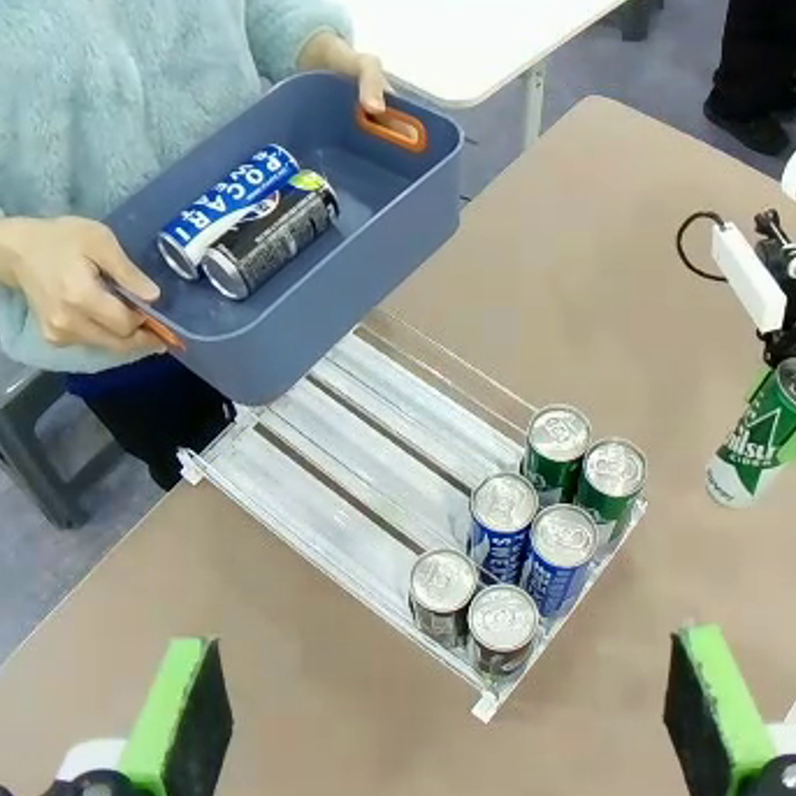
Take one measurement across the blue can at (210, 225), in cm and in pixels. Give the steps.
True size ~ 13.8 cm
Edge pixels: (167, 265), (289, 154)
Apparent size = sqrt((289 - 167)**2 + (265 - 154)**2) = 165 px
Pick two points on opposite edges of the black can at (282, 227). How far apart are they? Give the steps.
True size ~ 12.2 cm
Edge pixels: (214, 284), (330, 187)
Apparent size = sqrt((330 - 214)**2 + (284 - 187)**2) = 151 px
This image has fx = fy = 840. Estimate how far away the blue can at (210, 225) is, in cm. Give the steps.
Depth = focal length * true size / apparent size = 840 * 13.8 / 165 = 70.3 cm
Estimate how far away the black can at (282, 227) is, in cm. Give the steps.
Depth = focal length * true size / apparent size = 840 * 12.2 / 151 = 67.9 cm
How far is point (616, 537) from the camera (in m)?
0.73
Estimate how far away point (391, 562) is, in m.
0.75
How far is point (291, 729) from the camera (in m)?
0.67
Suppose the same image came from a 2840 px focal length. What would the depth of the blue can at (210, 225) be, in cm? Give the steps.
Depth = focal length * true size / apparent size = 2840 * 13.8 / 165 = 237.5 cm
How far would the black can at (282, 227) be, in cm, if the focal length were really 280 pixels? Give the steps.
Depth = focal length * true size / apparent size = 280 * 12.2 / 151 = 22.6 cm
